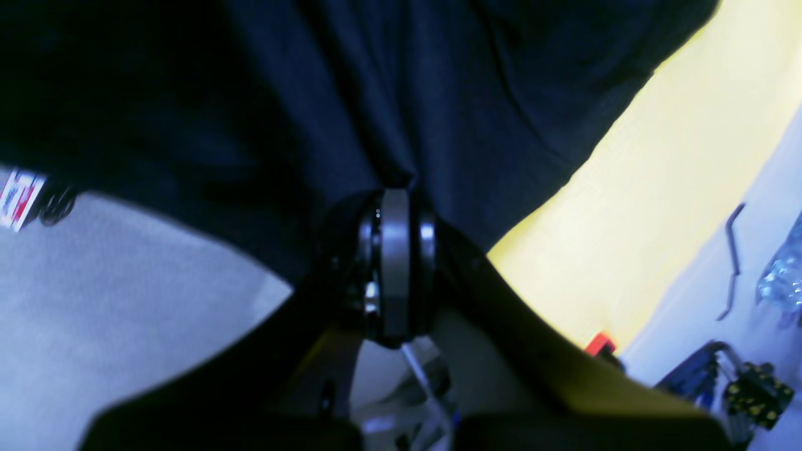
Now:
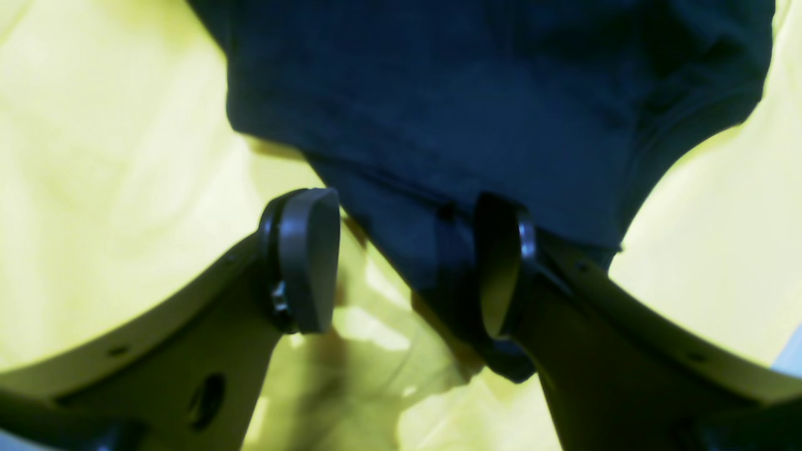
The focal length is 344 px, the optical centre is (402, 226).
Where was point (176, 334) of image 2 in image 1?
on the gripper
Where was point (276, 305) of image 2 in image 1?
on the gripper
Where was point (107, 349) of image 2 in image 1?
on the gripper
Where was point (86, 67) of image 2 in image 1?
out of view
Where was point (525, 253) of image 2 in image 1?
on the gripper
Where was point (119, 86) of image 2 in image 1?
out of view
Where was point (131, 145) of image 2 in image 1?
out of view
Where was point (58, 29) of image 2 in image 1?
out of view
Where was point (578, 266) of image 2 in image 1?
on the gripper
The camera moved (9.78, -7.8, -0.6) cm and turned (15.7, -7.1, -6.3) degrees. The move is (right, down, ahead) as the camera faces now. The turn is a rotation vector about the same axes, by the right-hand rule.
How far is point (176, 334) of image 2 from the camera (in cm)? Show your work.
Same point in image 1: it moves with the camera, so can't triangulate
Estimated depth ≈ 5.7 cm
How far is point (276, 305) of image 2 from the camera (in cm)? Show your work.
Same point in image 1: it moves with the camera, so can't triangulate
Estimated depth ≈ 8.6 cm
